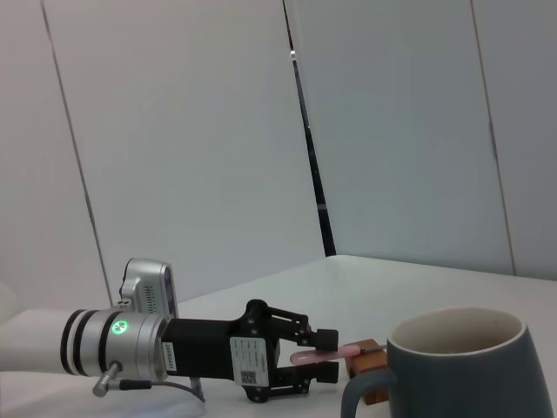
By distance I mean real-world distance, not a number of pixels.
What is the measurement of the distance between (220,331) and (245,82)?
2.005 ft

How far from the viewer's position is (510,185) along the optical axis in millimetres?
670

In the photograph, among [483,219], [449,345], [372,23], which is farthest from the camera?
[372,23]

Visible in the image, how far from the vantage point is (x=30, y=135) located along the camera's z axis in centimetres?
79.4

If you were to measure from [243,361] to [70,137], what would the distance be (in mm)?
542

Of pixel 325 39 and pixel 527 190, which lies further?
pixel 325 39

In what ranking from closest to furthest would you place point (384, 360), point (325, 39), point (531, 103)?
point (384, 360), point (531, 103), point (325, 39)

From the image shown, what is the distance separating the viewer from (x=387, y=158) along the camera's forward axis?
86.0 cm

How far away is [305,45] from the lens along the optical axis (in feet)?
3.24

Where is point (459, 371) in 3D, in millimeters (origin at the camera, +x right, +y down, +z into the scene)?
(90, 82, 271)

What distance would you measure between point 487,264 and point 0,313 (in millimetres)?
589

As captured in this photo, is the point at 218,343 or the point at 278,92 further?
the point at 278,92

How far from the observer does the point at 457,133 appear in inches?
28.56

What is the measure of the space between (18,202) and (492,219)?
67.6 cm

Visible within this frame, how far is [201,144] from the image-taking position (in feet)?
3.00

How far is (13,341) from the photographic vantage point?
442 millimetres

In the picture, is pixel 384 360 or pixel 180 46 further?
pixel 180 46

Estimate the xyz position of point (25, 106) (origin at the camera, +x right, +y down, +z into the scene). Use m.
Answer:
(-0.384, -0.153, 0.790)

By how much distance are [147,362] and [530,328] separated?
1.185ft

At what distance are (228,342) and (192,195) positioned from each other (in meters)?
0.51

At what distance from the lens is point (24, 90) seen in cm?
78.9

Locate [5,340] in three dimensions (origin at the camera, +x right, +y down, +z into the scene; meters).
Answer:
(-0.232, 0.109, 0.442)

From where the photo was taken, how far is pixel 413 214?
83.5 cm
